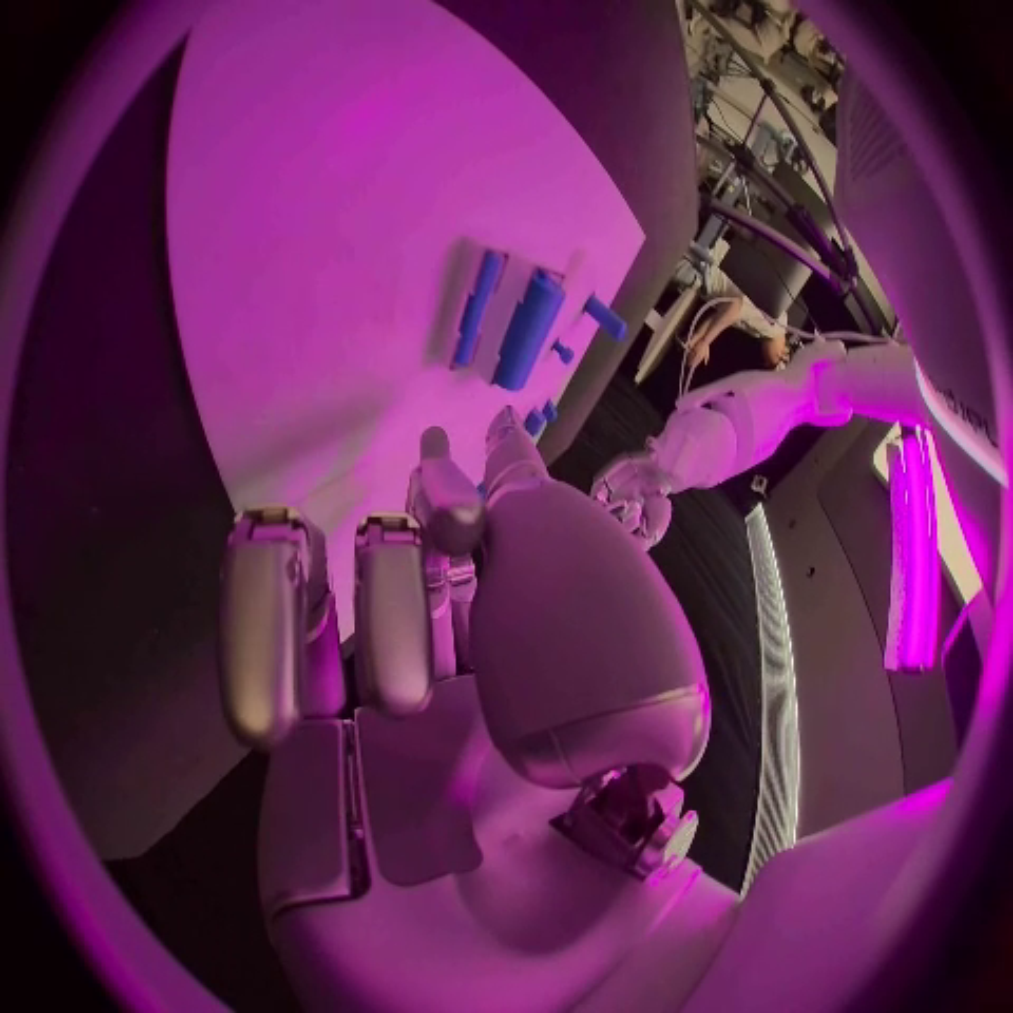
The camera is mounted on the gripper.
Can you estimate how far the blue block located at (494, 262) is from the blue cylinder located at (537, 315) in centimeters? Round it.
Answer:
About 4 cm apart.
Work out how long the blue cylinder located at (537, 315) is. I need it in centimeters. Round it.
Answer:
It measures roughly 6 cm.
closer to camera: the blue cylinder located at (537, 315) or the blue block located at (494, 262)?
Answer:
The blue block is in front.
